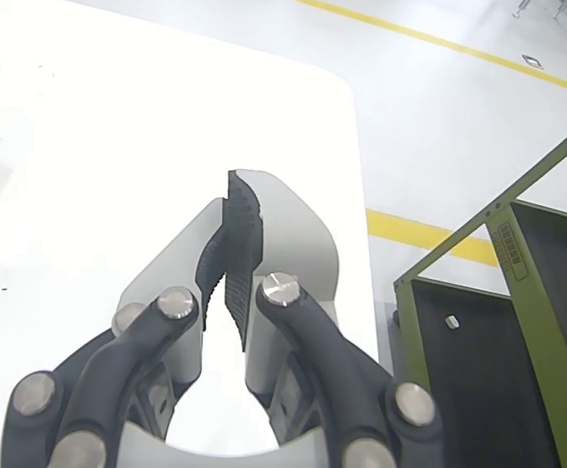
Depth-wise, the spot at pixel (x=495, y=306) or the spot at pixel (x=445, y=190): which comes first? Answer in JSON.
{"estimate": "spot at pixel (x=495, y=306)"}
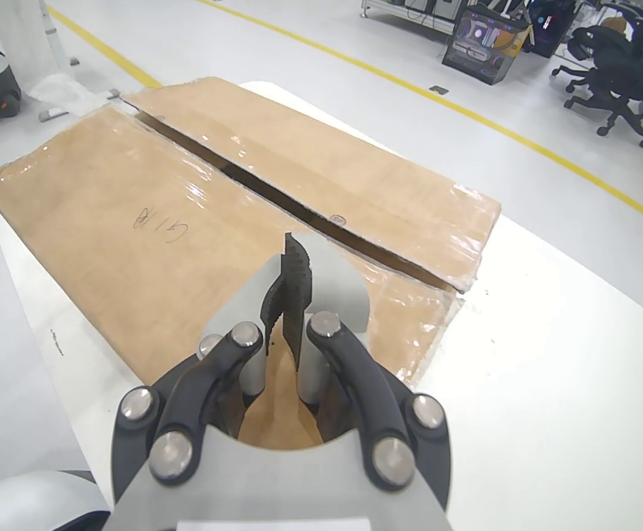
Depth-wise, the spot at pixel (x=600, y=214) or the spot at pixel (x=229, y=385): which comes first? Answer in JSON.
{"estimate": "spot at pixel (x=229, y=385)"}
